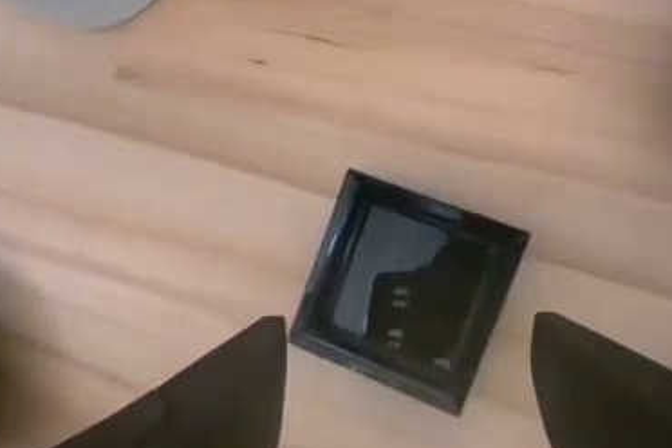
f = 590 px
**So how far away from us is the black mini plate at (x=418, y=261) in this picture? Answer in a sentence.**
In camera coordinates, the black mini plate at (x=418, y=261) has a depth of 7.9in.

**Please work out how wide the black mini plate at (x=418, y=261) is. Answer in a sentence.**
For the black mini plate at (x=418, y=261), the width is 2.5in.

